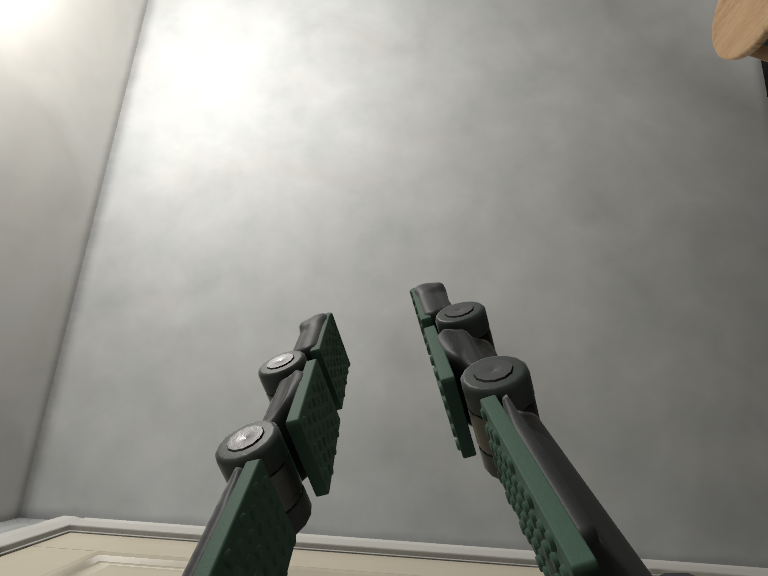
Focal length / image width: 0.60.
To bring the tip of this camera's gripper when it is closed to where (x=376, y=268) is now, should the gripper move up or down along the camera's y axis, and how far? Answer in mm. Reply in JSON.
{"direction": "up", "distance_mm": 91}

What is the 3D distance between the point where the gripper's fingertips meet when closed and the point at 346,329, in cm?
144.0

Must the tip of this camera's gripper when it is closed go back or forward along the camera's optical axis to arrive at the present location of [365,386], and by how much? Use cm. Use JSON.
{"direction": "forward", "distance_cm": 137.7}

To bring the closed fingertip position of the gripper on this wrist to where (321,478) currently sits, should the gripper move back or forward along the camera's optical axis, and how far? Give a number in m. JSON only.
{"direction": "back", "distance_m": 0.047}

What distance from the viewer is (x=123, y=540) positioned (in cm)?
89.7

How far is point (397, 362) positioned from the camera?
1566mm

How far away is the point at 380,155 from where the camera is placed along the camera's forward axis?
1778 millimetres

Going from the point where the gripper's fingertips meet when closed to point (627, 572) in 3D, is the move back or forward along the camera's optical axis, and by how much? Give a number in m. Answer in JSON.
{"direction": "back", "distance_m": 0.104}

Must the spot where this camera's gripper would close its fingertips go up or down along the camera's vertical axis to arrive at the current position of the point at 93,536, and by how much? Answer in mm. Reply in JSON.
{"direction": "down", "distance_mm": 456}

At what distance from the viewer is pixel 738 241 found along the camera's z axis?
1.66m

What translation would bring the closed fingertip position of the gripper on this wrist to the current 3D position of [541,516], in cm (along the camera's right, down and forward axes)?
(2.5, 1.2, -9.7)

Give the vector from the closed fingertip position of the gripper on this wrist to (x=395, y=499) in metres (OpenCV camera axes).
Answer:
(0.037, 0.627, 1.283)

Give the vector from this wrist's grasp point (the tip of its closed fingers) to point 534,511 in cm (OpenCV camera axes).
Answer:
(2.6, 1.4, -9.2)

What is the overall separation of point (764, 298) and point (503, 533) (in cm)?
118.1

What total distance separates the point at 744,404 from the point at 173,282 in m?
1.93

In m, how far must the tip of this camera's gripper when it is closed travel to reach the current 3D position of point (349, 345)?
1.43

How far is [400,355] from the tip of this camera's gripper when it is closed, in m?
1.42

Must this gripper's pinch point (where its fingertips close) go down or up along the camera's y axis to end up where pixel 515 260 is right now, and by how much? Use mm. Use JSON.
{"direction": "up", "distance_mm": 119}

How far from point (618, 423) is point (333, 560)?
3.469 ft

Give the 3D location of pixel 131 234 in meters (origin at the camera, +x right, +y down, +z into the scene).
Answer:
(-0.911, -0.193, 1.706)
